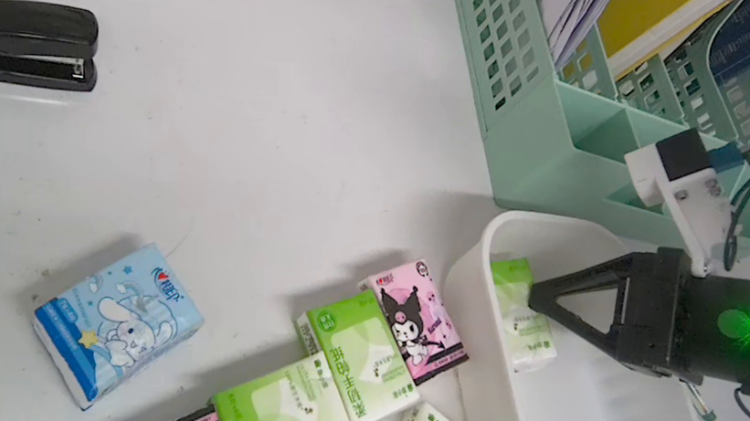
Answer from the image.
Could a parallel gripper set to 1 in close around the box at (126, 314)? no
Estimate depth: the box at (126, 314). Answer in inches. Reply in plain English. The z-distance from the camera to the box at (126, 314) is 13.2 in.
